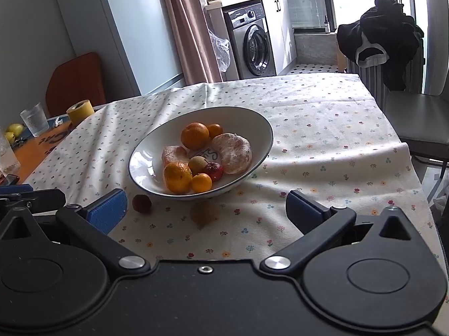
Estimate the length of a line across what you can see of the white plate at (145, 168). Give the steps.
Physical size: about 19.5 cm
Edge pixels: (131, 177), (272, 130)
Size in pixels = sqrt((272 - 131)^2 + (177 - 130)^2) = 149 px
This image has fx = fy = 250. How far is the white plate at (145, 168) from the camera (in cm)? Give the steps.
Depth = focal length * physical size / size in pixels = 250 * 19.5 / 149 = 32.7 cm
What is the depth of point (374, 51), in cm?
91.0
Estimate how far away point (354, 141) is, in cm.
30.6
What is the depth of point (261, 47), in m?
2.00
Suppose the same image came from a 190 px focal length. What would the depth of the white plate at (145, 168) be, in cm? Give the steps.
Depth = focal length * physical size / size in pixels = 190 * 19.5 / 149 = 24.9 cm
